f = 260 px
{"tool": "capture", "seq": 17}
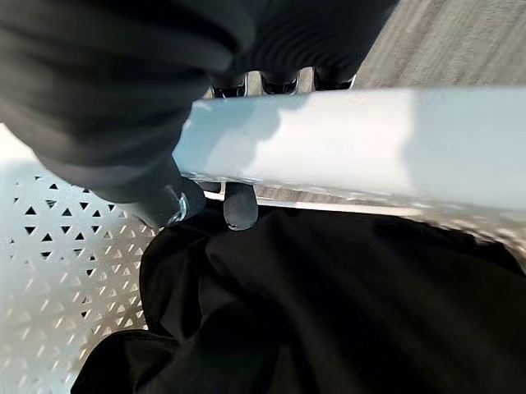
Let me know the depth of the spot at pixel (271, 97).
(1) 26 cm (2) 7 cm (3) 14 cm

2

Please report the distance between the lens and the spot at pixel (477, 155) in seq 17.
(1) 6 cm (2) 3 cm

1

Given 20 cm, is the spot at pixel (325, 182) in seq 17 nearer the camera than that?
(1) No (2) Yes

2

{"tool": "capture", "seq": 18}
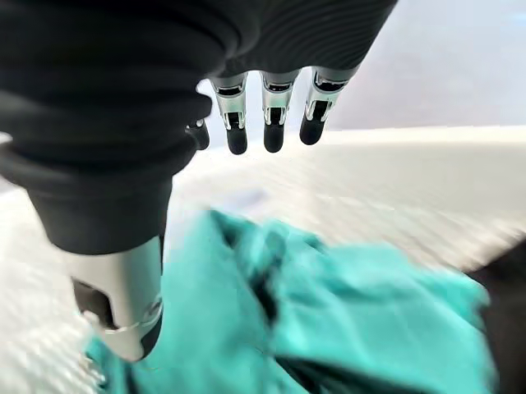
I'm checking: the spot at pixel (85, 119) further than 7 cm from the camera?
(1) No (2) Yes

1

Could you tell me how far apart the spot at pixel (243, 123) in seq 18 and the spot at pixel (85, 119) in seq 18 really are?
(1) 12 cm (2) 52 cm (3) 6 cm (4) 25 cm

1

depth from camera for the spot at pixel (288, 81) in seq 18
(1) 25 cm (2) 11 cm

2

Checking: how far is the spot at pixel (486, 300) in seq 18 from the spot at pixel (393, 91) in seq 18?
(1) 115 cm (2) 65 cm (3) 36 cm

3

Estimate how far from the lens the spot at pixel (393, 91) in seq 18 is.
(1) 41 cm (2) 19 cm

1

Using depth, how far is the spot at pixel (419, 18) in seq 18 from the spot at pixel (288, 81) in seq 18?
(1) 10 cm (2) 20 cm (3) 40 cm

3

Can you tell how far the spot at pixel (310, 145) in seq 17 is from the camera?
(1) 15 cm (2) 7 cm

2

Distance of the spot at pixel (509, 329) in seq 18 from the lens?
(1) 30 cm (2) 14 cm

2

